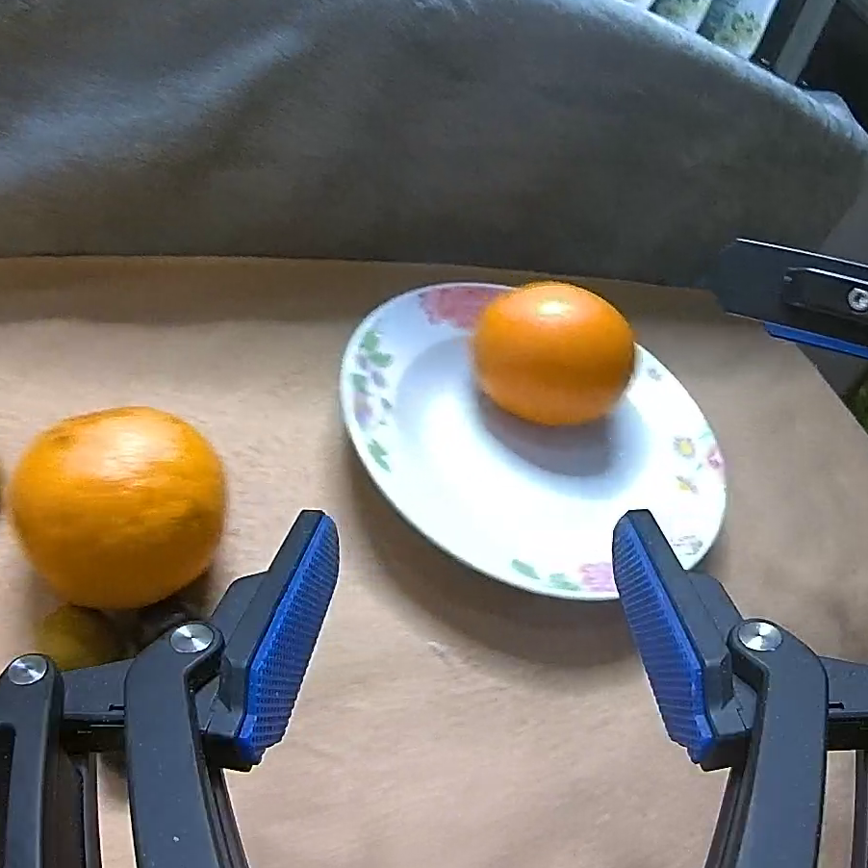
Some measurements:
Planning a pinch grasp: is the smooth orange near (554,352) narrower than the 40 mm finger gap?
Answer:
nope
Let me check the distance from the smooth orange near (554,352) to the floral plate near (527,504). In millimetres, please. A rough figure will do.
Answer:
65 mm
